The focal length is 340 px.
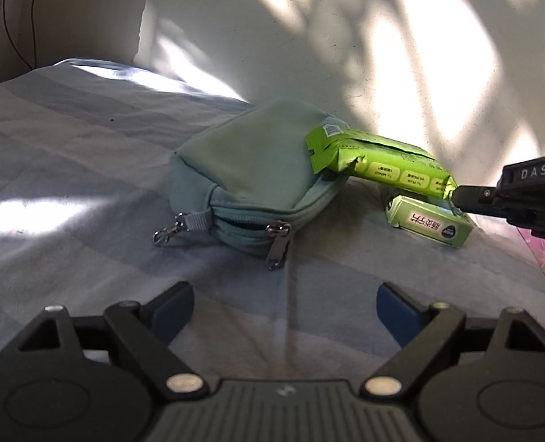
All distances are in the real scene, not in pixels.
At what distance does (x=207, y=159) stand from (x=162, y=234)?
53 millimetres

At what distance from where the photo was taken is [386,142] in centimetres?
27.4

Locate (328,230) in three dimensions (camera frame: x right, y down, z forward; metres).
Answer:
(0.040, 0.007, 0.241)

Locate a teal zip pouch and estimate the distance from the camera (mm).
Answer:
(247, 179), 209 mm

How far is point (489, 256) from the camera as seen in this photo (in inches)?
11.23

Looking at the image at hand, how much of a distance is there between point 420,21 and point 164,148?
312 millimetres

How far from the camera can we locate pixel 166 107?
33.0 centimetres

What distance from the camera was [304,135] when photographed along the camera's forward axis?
29.7 centimetres

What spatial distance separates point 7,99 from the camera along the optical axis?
0.256 m

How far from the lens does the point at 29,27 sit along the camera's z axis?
369 mm

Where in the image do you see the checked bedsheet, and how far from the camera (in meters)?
[44, 170], 0.200 meters

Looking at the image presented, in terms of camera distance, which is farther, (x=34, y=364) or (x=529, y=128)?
(x=529, y=128)

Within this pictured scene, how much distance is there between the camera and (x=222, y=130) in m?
0.243

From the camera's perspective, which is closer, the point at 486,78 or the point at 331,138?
the point at 331,138

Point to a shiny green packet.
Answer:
(382,164)

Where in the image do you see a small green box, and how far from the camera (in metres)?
(427, 222), 0.266 metres

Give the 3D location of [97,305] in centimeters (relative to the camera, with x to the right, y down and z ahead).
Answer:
(-8.4, 4.1, 14.3)

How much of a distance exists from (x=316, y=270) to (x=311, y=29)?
29.1 cm

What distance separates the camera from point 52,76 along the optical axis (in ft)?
1.052

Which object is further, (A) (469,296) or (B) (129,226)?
(A) (469,296)

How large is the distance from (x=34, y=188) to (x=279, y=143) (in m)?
0.194
